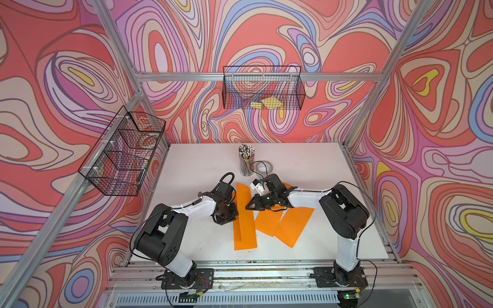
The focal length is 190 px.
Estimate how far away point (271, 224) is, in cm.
89.8
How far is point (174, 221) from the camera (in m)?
0.467
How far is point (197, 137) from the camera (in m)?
1.232
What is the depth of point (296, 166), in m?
1.121
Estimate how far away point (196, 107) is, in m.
1.067
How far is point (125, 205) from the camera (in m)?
0.869
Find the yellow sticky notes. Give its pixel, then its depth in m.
(270, 102), 0.931 m
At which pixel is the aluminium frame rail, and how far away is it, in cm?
(248, 283), 74.1 cm
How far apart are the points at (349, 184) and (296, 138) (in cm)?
74.1
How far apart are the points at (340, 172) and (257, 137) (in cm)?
54.2
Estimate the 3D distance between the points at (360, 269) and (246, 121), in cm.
91.6
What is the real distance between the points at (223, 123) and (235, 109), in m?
0.122
